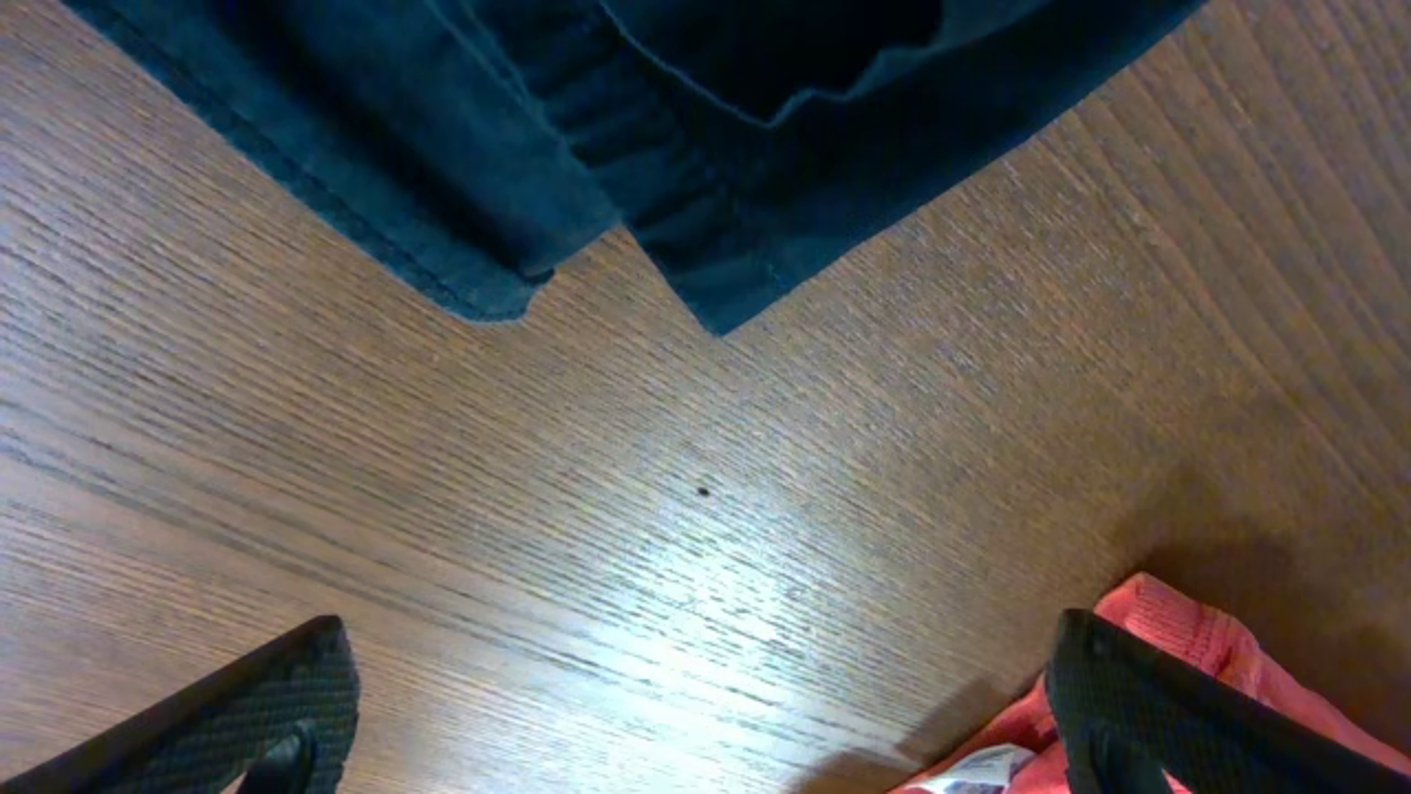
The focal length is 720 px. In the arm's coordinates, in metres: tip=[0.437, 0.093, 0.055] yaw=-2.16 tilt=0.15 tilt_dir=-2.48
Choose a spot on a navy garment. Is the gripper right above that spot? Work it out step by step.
Navy garment: at (481, 129)
Spot straight below the gripper: (659, 413)
Error right in the picture ≈ -0.024 m
Error up in the picture ≈ 0.062 m
Picture right, in the arm's axes = (cos(yaw), sin(yaw)) = (cos(-2.16), sin(-2.16)) = (-0.556, -0.831)
Picture up, in the arm's axes = (-sin(yaw), cos(yaw)) = (0.831, -0.556)
Move = error right × picture right + error up × picture up = -0.024 × (-0.556, -0.831) + 0.062 × (0.831, -0.556) = (0.065, -0.015) m
Goal = tip + move = (0.437, 0.093) + (0.065, -0.015) = (0.502, 0.078) m
Distance to move = √(0.065² + (-0.015)²) = 0.067 m
Lined up (within 0.02 m)? 0.067 ≥ 0.02, so no
